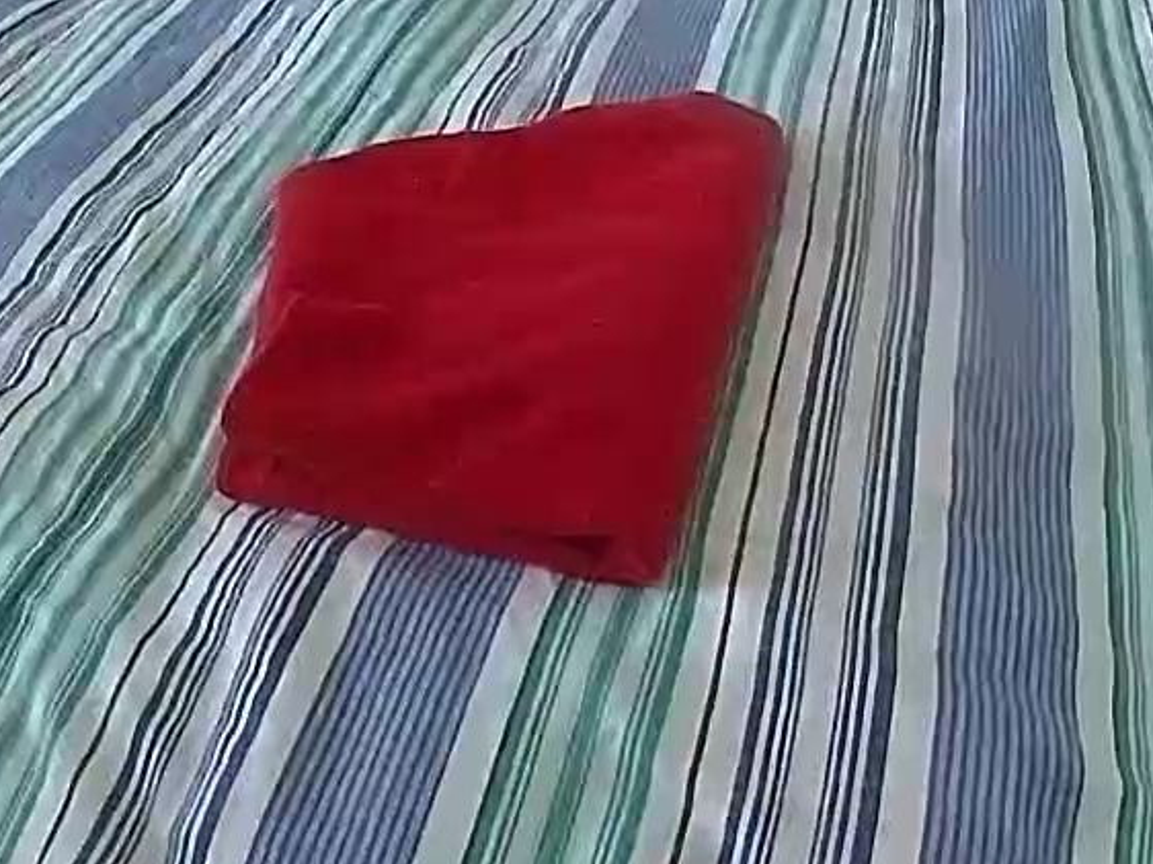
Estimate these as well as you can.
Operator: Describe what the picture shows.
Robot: A neatly folded red cloth lies on a fabric covering with blue, green, white and dark stripes.
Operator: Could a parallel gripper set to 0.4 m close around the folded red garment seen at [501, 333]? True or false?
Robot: true
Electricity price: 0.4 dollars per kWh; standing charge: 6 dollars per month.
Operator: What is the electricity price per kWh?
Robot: The electricity price is 0.4 dollars per kWh.
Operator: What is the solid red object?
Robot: It is a folded piece of cloth, possibly a garment.
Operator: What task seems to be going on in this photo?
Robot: Folding laundry
